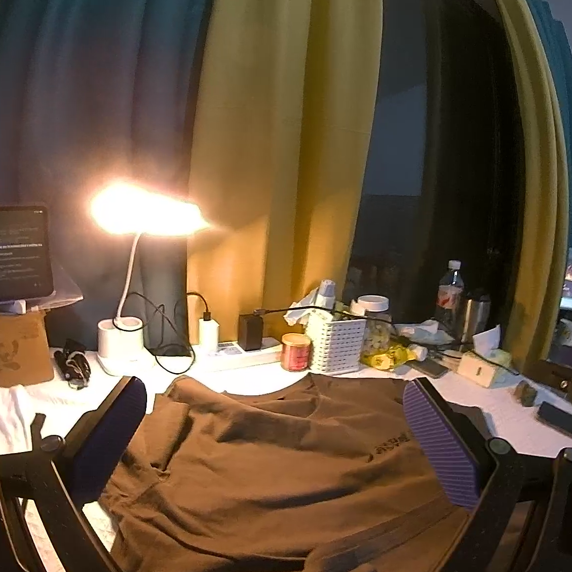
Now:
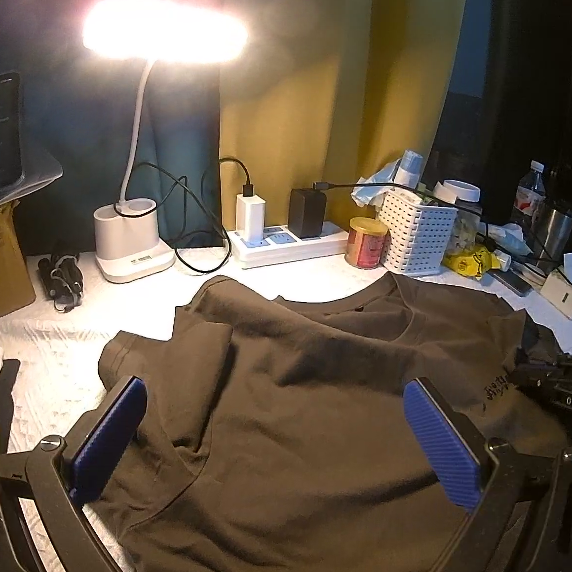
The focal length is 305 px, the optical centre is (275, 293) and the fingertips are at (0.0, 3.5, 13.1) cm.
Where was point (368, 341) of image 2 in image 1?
[275, 415]
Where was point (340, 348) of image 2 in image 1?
[255, 417]
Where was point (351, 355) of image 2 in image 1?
[262, 422]
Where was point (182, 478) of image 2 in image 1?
[153, 479]
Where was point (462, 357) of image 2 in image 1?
[354, 425]
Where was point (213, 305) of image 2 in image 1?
[179, 393]
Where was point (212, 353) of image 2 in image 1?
[176, 417]
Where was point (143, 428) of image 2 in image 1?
[132, 451]
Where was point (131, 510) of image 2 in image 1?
[120, 496]
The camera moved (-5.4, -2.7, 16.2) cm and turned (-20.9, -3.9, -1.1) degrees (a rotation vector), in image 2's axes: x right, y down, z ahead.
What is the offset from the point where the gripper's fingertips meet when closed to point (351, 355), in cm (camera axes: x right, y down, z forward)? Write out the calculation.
Match in image 1: (262, 422)
Lens distortion: small
Corrected for the turn = (262, 422) rotated by (20.9, 3.9, 1.1) degrees = (282, 304)
Shift in x = 282 − 351 = -69 px
Pixels from centre = 282 − 275 = 7 px
Depth = (focal length × move right − pixels from centre × move ahead) ÷ shift = (305 × (-5.4) − 7 × 16.2) ÷ (-69) = (-1647 − 113.4) ÷ (-69) = -1760.4 ÷ (-69) = 25.5 cm
Right of the camera ≈ 6.6 cm
Down from the camera ≈ 5.4 cm
Offset = (right, down, depth) − fingertips = (6.6, 5.4, 25.5) − (0.0, 3.5, 13.1) = (6.6, 1.9, 12.4) cm
Between the fingers? no
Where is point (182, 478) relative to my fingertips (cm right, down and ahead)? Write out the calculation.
Match in image 1: (153, 479)
Lens distortion: too large to triangulate
Estimated depth ≈ 15.7 cm
Right of the camera ≈ -5.8 cm
Down from the camera ≈ 11.5 cm
Offset = (right, down, depth) − fingertips = (-5.8, 11.5, 15.7) − (0.0, 3.5, 13.1) = (-5.8, 8.0, 2.6) cm
Between the fingers? no
